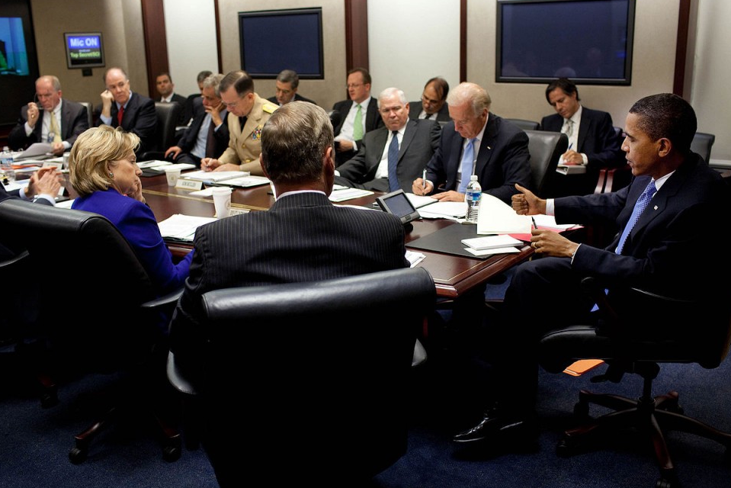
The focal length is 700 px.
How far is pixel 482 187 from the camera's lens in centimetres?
402

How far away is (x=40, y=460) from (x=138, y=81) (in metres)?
7.22

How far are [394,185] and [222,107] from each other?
1.77m

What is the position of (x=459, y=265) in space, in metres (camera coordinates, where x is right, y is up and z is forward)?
(0.34, -0.08, 2.59)

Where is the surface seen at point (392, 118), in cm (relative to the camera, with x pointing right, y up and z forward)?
(18, 83, 467)

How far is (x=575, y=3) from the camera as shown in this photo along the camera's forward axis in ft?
19.2

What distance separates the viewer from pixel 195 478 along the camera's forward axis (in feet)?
8.55

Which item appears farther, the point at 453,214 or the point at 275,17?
the point at 275,17

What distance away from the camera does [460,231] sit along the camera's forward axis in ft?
9.97

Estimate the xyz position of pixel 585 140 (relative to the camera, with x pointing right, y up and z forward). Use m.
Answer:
(1.73, 0.81, 5.56)

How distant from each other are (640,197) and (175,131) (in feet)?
15.5

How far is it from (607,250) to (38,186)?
277cm

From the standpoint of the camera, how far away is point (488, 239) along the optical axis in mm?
2867

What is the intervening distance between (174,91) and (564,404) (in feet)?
24.0

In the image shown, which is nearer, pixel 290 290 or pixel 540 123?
pixel 290 290

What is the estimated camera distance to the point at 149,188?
4.25m

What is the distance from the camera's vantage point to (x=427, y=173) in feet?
14.1

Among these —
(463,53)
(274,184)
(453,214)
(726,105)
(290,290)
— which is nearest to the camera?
(290,290)

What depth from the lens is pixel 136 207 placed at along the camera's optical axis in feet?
8.31

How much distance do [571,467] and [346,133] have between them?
4756 mm

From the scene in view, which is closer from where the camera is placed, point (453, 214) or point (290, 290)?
point (290, 290)

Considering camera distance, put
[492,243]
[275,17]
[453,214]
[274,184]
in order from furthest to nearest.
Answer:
[275,17]
[453,214]
[492,243]
[274,184]

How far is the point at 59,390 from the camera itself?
3356 millimetres
